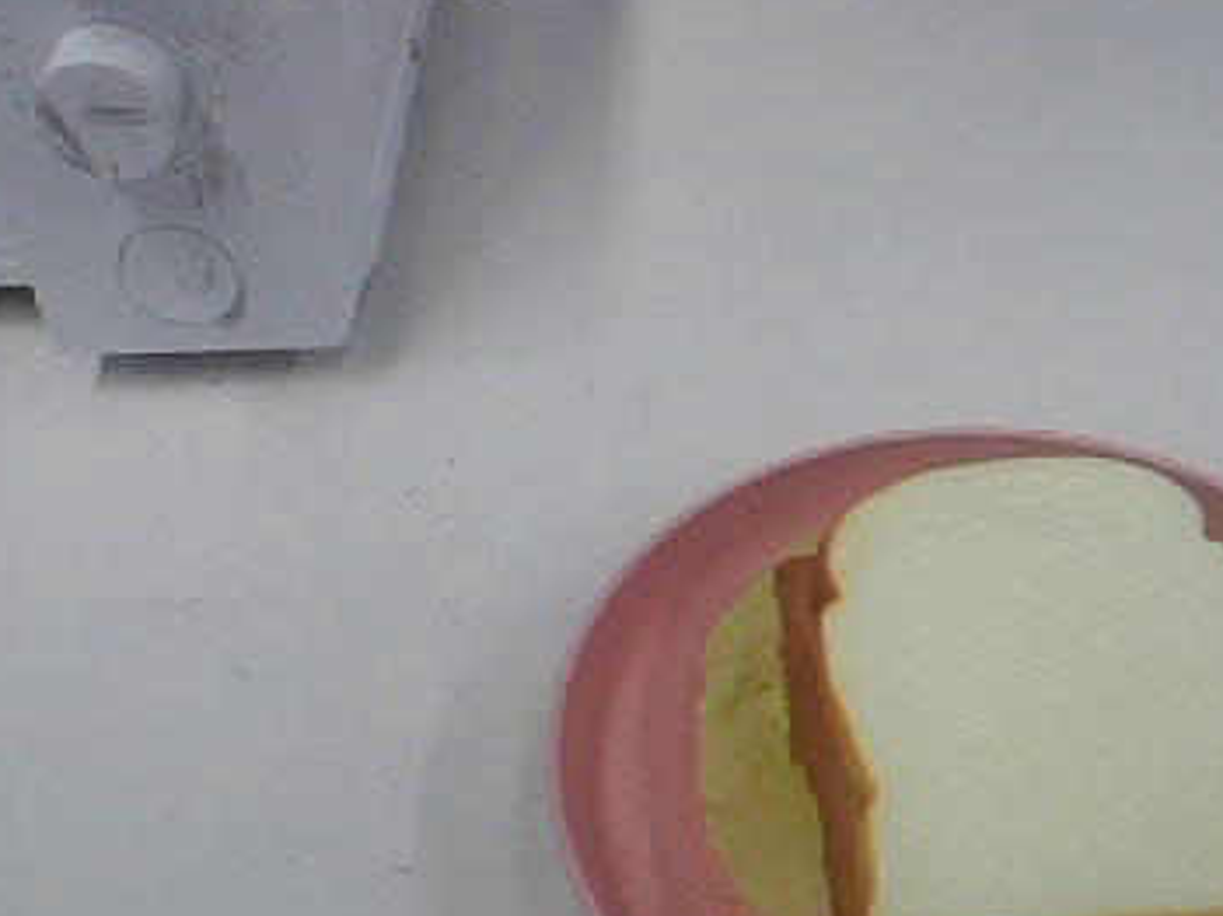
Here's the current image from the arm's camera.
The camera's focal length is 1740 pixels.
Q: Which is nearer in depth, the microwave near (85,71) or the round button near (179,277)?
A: The microwave
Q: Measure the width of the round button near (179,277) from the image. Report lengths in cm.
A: 3.5 centimetres
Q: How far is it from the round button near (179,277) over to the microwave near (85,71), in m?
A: 0.078 metres
